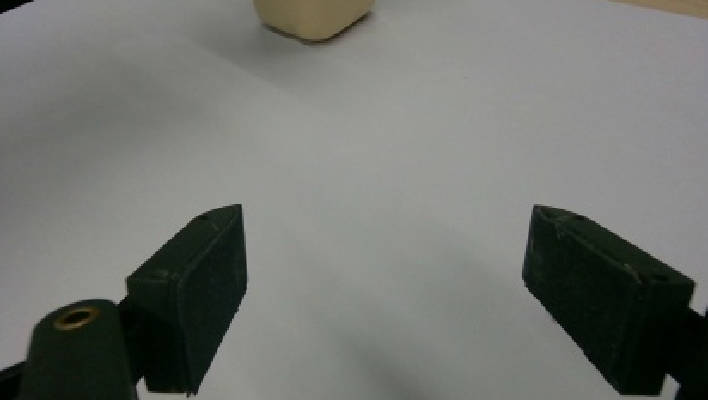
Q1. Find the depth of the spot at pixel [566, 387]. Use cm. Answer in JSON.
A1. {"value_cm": 13.6}

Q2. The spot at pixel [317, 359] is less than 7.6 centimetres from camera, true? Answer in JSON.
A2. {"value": false}

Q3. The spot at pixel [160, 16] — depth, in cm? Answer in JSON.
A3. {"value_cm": 35.0}

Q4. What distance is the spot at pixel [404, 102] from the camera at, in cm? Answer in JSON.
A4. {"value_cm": 24.4}

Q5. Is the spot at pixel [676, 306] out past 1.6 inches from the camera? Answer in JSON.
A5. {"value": true}

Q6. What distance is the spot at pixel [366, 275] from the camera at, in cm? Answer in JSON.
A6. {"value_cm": 17.0}

